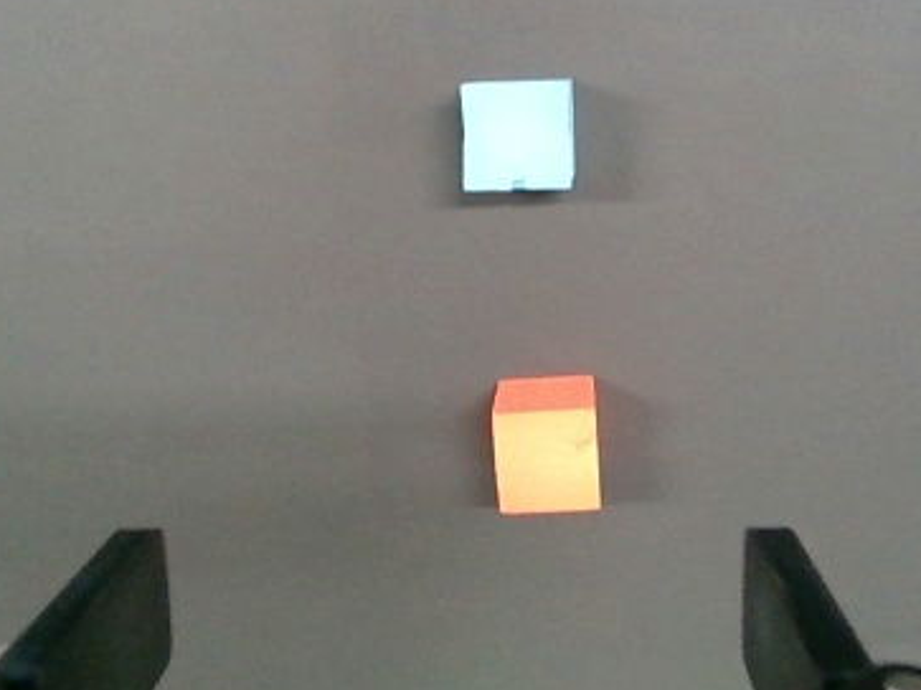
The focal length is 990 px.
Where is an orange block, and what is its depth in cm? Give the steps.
Location: (549, 473)
Opposite edges: (542, 380), (549, 511)
Span in the image = √((549 − 542)² + (511 − 380)²) = 131 px
Real span ≈ 7.9 cm
Distance = focal length × real span / span in the image = 990 × 7.9 / 131 = 59.7 cm
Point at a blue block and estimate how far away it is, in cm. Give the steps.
Location: (513, 123)
Opposite edges: (516, 83), (519, 192)
Span in the image = √((519 − 516)² + (192 − 83)²) = 109 px
Real span ≈ 6.0 cm
Distance = focal length × real span / span in the image = 990 × 6.0 / 109 = 54.5 cm
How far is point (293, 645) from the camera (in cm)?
66.7
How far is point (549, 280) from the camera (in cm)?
61.4
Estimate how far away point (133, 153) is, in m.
0.621
